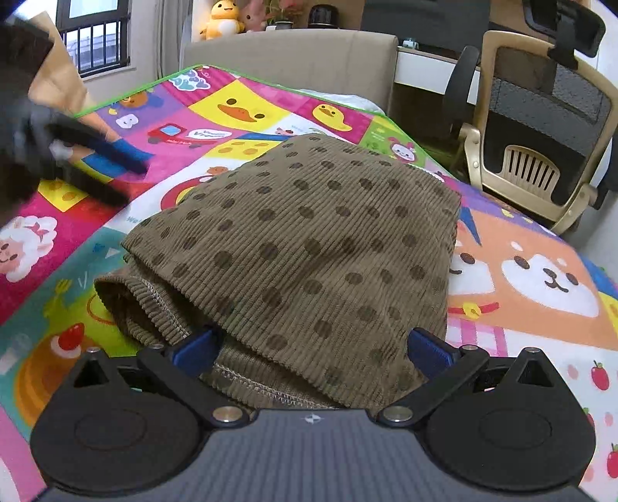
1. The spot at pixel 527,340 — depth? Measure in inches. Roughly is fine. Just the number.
7
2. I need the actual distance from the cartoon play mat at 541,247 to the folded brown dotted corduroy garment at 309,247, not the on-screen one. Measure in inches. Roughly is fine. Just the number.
13
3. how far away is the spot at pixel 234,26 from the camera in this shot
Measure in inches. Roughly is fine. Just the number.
54
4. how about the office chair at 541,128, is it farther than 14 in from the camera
yep
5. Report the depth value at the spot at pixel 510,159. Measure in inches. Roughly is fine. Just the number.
26
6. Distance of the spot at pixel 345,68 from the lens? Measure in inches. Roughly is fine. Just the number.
40
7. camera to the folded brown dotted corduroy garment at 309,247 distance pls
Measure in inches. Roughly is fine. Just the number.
6
